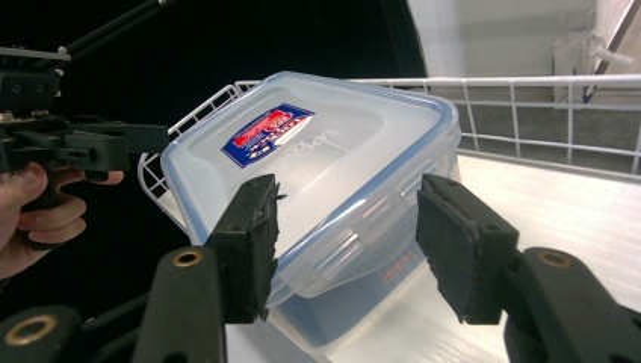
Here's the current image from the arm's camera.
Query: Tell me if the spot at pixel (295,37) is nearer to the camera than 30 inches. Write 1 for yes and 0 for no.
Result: 0
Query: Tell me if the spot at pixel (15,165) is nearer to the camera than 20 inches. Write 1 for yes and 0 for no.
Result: 1
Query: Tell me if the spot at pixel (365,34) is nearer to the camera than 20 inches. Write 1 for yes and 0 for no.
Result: 0
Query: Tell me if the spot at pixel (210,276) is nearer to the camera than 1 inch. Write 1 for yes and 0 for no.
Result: 0
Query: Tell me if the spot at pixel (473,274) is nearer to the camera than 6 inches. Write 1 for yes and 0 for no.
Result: 1
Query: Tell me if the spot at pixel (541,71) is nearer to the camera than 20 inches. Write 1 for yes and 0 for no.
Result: 0
